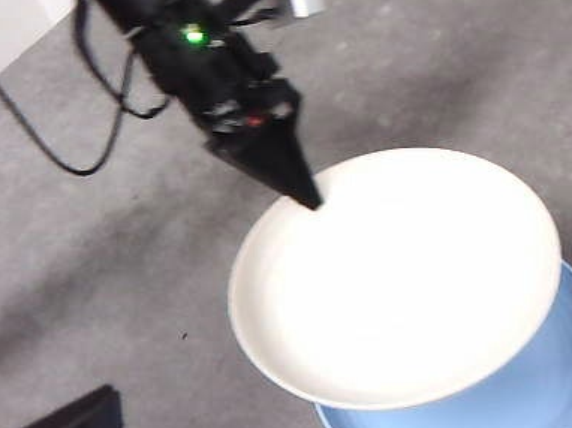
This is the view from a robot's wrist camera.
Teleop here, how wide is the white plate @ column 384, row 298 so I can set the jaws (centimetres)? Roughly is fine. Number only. 19
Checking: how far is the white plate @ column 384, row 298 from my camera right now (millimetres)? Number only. 413
